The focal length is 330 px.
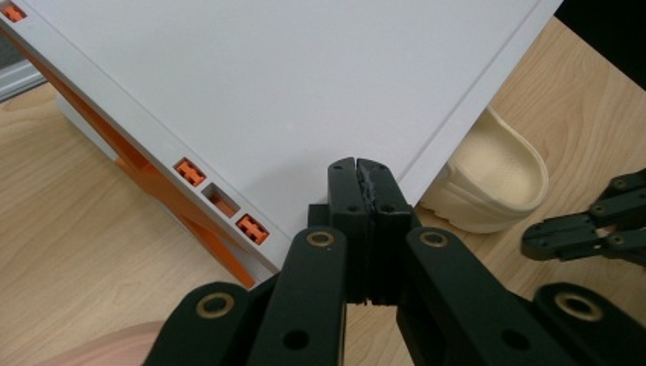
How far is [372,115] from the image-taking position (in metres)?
0.131

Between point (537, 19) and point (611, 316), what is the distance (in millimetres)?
170

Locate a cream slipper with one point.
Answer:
[495, 183]

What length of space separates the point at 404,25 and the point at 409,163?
7.2 cm

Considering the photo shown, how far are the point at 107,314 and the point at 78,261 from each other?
45 millimetres

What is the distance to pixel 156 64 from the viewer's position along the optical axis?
0.339 feet

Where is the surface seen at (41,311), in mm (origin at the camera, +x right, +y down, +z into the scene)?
(-191, 87, 223)

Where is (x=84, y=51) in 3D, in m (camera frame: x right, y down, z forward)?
(-0.072, -0.040, 0.100)

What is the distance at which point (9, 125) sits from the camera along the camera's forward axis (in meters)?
0.264

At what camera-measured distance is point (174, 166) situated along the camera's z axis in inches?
3.87

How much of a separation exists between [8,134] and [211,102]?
26.6 centimetres

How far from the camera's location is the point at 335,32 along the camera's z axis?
0.460ft

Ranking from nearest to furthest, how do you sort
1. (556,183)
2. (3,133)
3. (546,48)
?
(3,133)
(556,183)
(546,48)

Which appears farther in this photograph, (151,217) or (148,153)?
(151,217)

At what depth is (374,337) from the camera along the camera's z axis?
258 mm

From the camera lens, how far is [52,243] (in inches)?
9.41

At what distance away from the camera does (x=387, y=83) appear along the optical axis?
13.8cm

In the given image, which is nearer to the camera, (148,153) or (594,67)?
(148,153)
